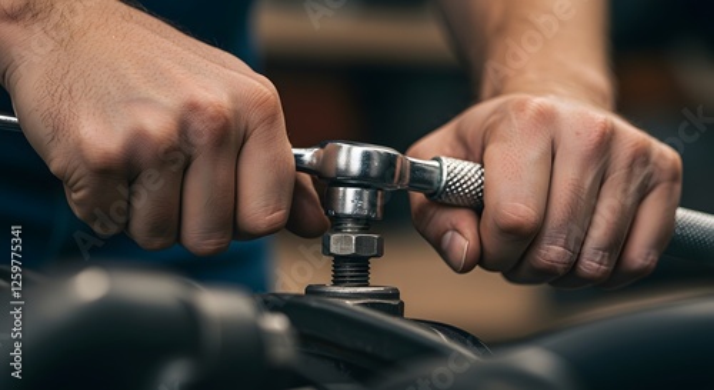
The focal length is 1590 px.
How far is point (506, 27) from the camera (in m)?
0.840
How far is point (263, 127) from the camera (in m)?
0.596
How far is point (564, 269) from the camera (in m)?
0.675
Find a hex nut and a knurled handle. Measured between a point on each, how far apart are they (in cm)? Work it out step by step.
Hex nut: pixel (353, 245), depth: about 59.1 cm
Knurled handle: pixel (460, 183), depth: about 64.2 cm
Gap across the image: about 4.9 cm
Depth gap = 64.2 - 59.1 = 5.1 cm
Straight-line distance = sqrt(gap across the image^2 + depth gap^2) = sqrt(4.9^2 + 5.1^2) = 7.1 cm
